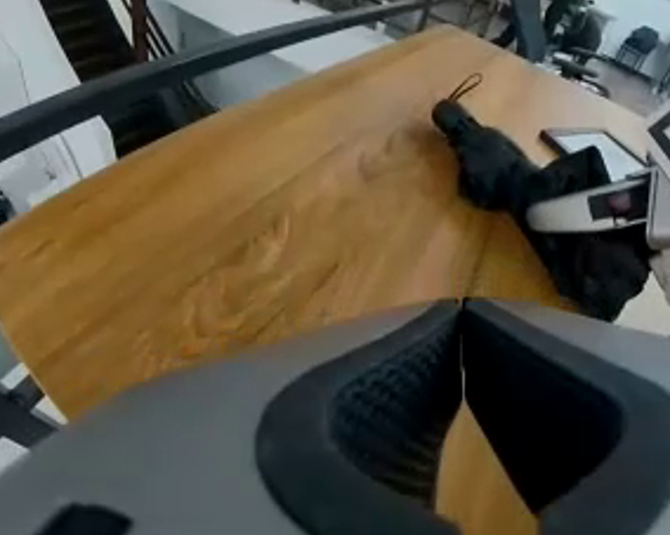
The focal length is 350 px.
Prompt: Estimate how far pixel (666, 267) lies from pixel (649, 74) in the physical scene. Roughly is fine.
Response: 6.21m

Prompt: which is deeper pixel (649, 74) or pixel (421, 45)
Response: Pixel (649, 74)

Prompt: Judging by depth only, is pixel (524, 234) nearer to the viewer than pixel (631, 74)?
Response: Yes

Prompt: the depth at pixel (572, 260)? Roughly is fine.
Response: 0.27m

Prompt: Do you think pixel (666, 267) or pixel (631, 45) is closer to the camera?
Response: Pixel (666, 267)

Prompt: Q: distance between pixel (524, 234) and pixel (572, 260)? Roughly is fine.
Response: 0.06m

